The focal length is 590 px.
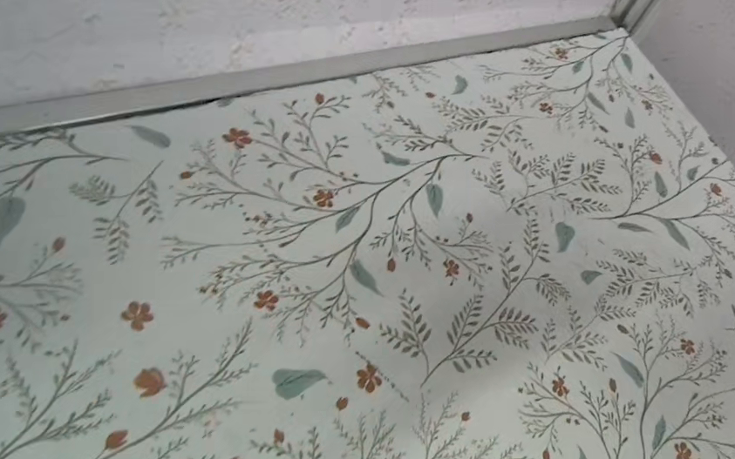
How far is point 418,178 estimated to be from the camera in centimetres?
47.8

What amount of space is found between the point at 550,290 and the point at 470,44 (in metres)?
0.274

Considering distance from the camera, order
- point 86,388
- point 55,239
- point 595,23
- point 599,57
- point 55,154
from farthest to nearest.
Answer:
point 595,23, point 599,57, point 55,154, point 55,239, point 86,388

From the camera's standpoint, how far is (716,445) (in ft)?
1.361

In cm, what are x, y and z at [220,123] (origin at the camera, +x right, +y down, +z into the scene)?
(-10.5, -7.2, 45.7)

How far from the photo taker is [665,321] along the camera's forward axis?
18.38 inches

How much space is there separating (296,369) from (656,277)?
12.83 inches

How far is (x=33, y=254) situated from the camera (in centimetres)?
37.1

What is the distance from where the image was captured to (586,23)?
693 millimetres

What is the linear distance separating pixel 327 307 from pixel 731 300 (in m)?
0.376

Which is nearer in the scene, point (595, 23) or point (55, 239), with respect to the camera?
point (55, 239)

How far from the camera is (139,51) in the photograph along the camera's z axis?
0.466 metres

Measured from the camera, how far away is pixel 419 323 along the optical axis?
0.408 meters

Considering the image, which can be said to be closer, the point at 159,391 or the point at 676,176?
the point at 159,391

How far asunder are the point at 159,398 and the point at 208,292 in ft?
0.223

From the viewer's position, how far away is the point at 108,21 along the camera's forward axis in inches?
17.25

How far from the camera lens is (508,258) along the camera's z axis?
459mm

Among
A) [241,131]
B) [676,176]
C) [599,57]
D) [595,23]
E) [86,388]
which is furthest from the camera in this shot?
[595,23]

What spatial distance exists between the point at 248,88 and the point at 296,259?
15.4 centimetres

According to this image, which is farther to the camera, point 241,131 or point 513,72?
point 513,72

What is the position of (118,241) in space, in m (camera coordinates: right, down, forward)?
(-0.151, 0.008, 0.388)

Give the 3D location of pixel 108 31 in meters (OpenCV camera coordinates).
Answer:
(-0.176, -0.128, 0.444)

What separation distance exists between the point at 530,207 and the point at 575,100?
0.161 metres
